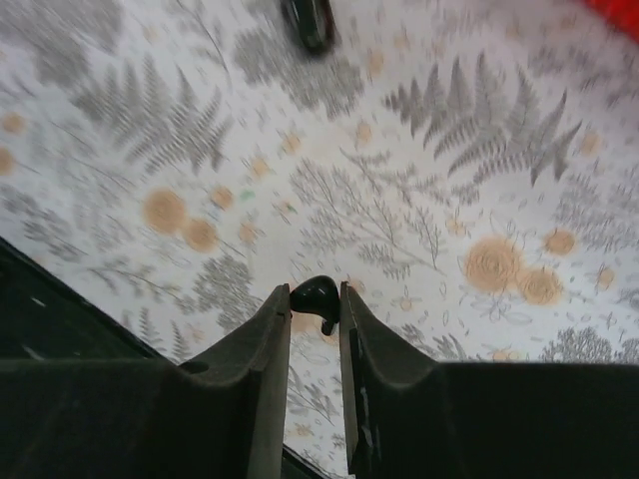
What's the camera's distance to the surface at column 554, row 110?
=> Estimated at 310 mm.
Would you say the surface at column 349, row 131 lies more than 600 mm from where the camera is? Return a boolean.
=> False
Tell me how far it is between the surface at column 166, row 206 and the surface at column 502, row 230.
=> My estimate is 292 mm.
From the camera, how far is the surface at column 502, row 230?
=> It's 320 mm away.
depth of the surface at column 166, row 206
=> The depth is 355 mm.
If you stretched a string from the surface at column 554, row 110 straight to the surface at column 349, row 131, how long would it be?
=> Somewhere around 164 mm.
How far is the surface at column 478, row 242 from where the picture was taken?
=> It's 323 mm away.
